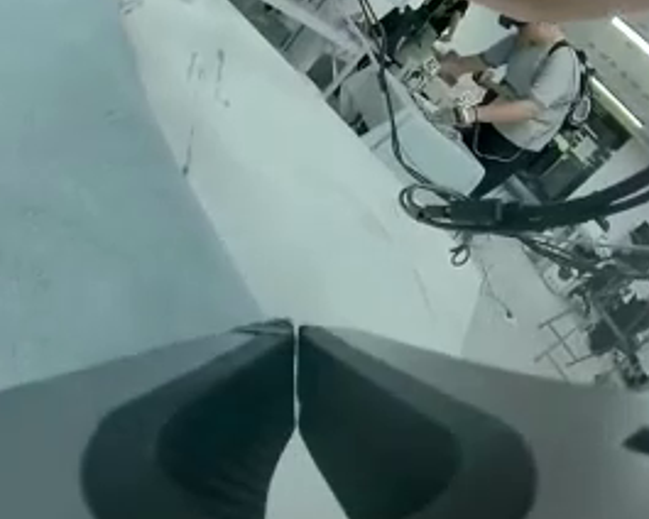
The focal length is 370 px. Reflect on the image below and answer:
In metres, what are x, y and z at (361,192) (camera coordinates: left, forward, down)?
(-0.037, 0.367, -0.066)

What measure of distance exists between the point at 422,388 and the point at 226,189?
0.595 feet

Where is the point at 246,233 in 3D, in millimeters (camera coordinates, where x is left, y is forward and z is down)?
(46, 215, -14)

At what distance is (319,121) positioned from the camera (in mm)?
416

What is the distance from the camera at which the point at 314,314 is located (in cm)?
21.6

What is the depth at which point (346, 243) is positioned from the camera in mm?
289

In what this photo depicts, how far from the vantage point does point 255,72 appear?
1.247 feet

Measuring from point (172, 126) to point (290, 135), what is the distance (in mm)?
138

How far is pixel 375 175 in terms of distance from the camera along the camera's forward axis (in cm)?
42.6

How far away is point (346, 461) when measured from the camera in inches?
4.04

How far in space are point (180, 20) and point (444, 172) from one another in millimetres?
1658

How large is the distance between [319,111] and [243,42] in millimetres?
140

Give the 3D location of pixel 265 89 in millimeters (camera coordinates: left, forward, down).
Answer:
(64, 368, -183)

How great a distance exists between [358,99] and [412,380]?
202.0 cm

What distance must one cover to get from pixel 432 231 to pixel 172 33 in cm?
36.4

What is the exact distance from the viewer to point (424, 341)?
278 millimetres

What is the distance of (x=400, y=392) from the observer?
0.267 ft

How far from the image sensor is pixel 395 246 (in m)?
0.345
